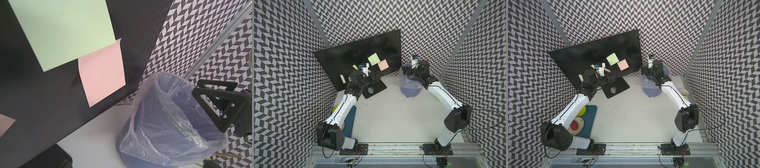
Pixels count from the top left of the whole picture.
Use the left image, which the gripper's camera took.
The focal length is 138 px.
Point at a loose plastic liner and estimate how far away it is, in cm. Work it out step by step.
Location: (151, 89)
Edge pixels: (132, 108), (228, 138)
Apparent span = sqrt((228 - 132)^2 + (138 - 108)^2) = 101 px
Actual span ≈ 24.5 cm
Distance from the camera = focal length * actual span / apparent span = 138 * 24.5 / 101 = 33.5 cm
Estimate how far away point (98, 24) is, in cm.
14.4
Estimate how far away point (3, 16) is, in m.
0.087
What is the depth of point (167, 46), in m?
0.545
